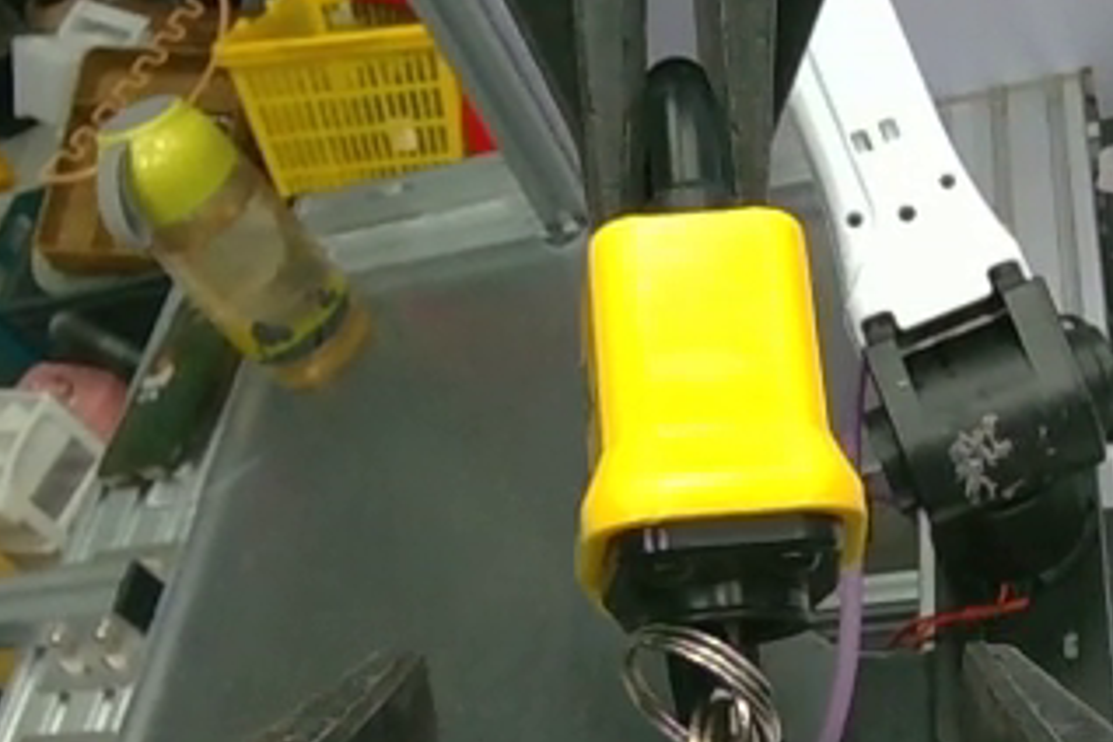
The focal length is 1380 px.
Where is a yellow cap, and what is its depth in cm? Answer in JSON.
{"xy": [176, 155], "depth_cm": 67.0}
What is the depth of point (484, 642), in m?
0.648
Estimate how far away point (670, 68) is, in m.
0.155
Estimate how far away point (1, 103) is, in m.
2.481
